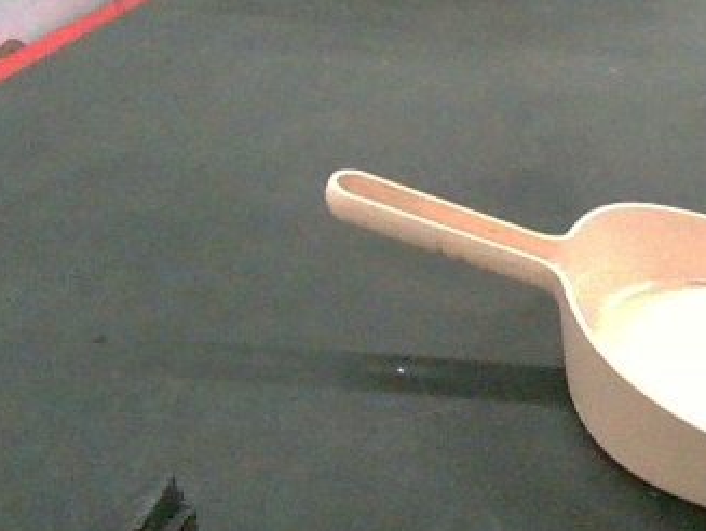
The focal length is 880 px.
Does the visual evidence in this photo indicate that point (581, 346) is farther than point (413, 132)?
No

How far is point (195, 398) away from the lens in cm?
45.9

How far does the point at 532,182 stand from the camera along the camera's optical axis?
2.296 feet

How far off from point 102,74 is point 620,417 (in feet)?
2.415

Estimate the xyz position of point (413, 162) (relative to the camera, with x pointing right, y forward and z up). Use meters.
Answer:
(0.052, 0.739, 0.087)

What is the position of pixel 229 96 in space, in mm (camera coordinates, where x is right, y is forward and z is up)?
(-118, 894, 168)

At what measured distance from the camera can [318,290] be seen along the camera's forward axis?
550 mm

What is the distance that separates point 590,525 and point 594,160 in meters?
0.444

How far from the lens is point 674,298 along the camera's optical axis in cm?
51.0

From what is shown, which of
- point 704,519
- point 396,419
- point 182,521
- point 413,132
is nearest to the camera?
point 182,521

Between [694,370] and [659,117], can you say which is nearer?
[694,370]

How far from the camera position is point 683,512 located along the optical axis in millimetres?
366

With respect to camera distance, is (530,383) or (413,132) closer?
(530,383)

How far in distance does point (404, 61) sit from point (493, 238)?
1.979ft

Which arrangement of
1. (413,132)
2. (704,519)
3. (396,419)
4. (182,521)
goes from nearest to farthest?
(182,521) → (704,519) → (396,419) → (413,132)

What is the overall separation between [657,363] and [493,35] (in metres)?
0.732

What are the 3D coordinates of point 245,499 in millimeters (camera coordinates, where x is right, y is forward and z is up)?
(-47, 393, -104)

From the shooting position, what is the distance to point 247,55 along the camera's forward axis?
1.019 meters

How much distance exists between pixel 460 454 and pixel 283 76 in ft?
2.039

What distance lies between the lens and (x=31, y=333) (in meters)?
0.517

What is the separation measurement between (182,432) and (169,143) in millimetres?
400

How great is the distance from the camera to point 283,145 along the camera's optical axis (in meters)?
0.775

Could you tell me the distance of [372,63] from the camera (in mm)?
989
